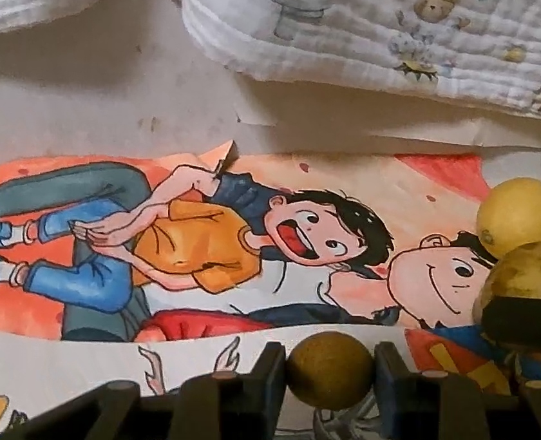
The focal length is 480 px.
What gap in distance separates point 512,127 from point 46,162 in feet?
1.151

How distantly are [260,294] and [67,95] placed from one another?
7.05 inches

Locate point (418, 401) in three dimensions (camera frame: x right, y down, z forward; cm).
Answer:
(3.4, 4.2, 10.1)

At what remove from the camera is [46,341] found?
0.641 ft

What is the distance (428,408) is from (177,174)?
24.7 cm

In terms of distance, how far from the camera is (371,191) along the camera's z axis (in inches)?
12.96

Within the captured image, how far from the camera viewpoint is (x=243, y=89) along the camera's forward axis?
0.929 feet

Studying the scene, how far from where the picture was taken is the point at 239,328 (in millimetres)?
219

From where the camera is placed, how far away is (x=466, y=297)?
0.256m

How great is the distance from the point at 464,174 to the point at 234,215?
0.191 m

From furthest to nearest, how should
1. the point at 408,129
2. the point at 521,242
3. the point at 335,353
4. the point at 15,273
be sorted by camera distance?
the point at 408,129 > the point at 521,242 > the point at 15,273 > the point at 335,353

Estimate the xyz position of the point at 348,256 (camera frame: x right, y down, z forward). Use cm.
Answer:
(4.5, 2.1, 27.5)

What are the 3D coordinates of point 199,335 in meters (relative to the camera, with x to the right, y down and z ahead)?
(-0.034, 0.053, 0.215)

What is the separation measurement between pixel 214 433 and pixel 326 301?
0.169 metres

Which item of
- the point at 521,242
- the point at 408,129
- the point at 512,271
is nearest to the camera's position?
the point at 512,271

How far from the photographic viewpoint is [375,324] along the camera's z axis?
0.766 feet

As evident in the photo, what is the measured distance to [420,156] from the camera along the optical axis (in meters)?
0.356

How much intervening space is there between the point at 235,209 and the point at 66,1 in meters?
0.159

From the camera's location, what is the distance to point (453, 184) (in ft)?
1.145

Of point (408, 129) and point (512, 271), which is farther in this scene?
point (408, 129)

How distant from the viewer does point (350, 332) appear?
22.2 centimetres

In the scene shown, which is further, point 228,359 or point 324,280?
point 324,280
